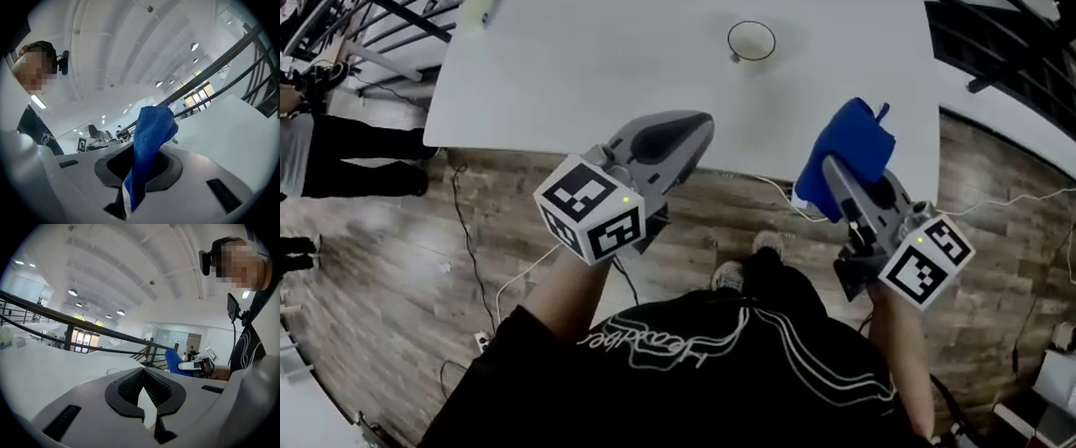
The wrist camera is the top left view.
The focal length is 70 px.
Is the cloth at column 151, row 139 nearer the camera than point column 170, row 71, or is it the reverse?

The cloth at column 151, row 139

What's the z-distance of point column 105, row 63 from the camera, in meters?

2.349m

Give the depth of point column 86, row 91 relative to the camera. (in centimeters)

281.3cm

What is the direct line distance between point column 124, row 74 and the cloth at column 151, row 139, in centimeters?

442.9cm

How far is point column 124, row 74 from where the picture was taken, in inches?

146.2in

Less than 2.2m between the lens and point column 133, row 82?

No

